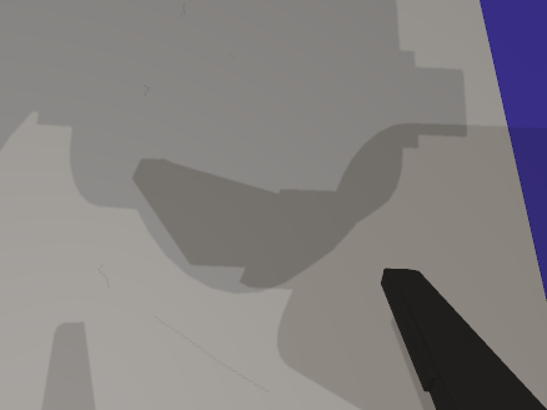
how far from the point at (x=19, y=345) are the gripper tips right now
[millimetres]
About 67 mm straight-line.
I need to center on the point at (x=412, y=229). Shift left or right?
right
Along the approach axis only, how far from the fingertips to the point at (x=412, y=229)? [millimetres]
Close to 39 mm.
